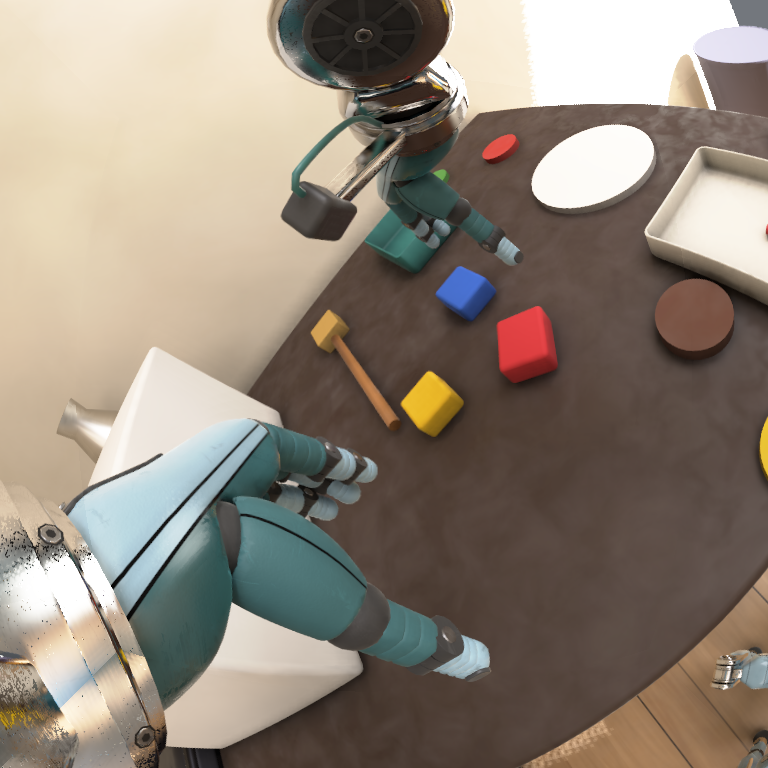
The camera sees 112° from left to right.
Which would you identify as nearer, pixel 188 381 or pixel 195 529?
pixel 195 529

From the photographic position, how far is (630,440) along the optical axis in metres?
0.255

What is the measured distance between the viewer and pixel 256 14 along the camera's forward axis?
49.2cm

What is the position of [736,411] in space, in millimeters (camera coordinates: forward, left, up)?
(198, -250, -20)

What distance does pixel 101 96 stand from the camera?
18.27 inches

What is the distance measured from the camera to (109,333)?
0.702m

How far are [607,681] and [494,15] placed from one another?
1183mm

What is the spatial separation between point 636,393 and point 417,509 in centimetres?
23.1

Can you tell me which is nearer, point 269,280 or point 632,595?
point 632,595

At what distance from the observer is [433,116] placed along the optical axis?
152 millimetres

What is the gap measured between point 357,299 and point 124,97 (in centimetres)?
62.7

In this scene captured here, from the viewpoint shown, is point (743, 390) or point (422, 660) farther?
point (743, 390)

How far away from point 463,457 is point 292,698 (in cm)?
30.5

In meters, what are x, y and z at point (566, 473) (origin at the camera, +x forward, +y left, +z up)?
(0.284, -0.145, -0.071)

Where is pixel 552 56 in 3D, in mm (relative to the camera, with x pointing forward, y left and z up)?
(716, -448, 871)

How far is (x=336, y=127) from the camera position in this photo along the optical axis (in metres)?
0.130

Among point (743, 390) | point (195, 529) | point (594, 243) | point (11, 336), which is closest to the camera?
point (195, 529)

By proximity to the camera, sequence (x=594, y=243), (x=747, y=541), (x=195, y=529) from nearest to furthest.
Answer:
(x=195, y=529), (x=747, y=541), (x=594, y=243)

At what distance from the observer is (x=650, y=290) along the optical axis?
0.290 meters

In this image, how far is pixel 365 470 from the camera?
0.562 ft

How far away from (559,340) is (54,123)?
36.81 inches

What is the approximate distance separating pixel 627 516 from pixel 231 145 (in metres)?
0.829

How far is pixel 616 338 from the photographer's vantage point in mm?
300
